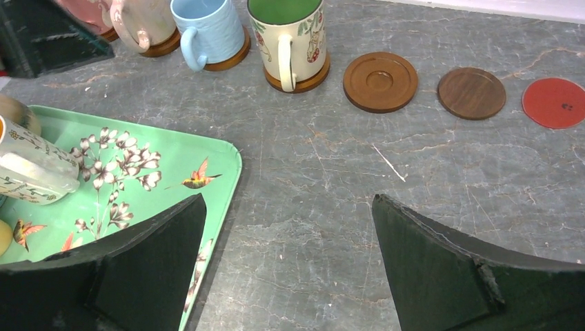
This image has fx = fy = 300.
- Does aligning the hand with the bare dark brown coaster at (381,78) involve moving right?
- Yes.
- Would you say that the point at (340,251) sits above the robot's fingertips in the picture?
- No.
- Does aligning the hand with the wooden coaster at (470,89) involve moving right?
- Yes.
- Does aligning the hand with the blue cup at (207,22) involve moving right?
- No.
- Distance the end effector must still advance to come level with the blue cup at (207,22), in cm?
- 35.8 cm.
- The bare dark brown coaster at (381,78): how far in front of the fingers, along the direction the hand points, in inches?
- 12.2 in.
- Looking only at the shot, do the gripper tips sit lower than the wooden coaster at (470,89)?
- Yes.
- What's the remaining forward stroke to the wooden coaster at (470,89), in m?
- 0.274 m.
